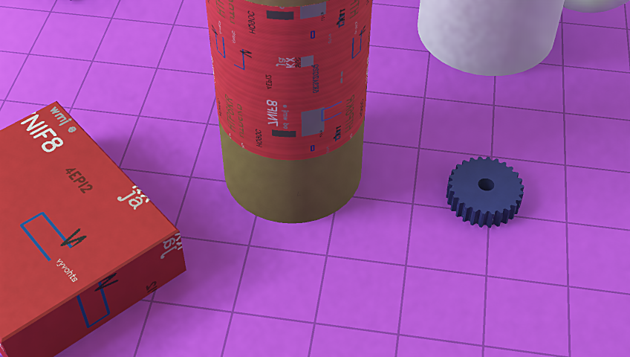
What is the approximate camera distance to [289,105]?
34.0 centimetres

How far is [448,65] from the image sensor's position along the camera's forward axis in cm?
45.6

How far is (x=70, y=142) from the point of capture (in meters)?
0.39

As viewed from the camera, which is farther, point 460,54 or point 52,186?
point 460,54

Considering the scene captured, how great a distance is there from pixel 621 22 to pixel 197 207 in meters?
0.24

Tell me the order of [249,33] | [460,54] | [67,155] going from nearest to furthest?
[249,33] < [67,155] < [460,54]

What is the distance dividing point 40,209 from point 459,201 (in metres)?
0.17

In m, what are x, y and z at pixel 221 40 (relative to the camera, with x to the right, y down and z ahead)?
(-0.033, -0.049, 0.332)

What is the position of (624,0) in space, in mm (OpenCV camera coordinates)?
(143, -82, 434)

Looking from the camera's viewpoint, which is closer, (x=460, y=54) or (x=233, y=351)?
(x=233, y=351)

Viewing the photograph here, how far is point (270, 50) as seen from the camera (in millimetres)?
320

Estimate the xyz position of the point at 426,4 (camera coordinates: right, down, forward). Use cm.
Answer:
(5.3, -8.3, 44.8)

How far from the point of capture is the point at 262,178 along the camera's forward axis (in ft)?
1.23

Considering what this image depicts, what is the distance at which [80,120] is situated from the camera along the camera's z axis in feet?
1.42

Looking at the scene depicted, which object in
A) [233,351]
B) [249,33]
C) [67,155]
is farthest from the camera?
[67,155]

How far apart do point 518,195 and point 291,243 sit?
0.10m

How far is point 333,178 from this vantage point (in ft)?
1.25

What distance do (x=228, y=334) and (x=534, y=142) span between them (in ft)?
0.54

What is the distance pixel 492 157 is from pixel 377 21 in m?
0.10

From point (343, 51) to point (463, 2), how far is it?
116 mm

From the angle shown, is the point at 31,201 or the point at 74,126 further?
the point at 74,126

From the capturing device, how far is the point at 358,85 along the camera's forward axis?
0.35 meters

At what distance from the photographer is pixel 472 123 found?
16.96 inches
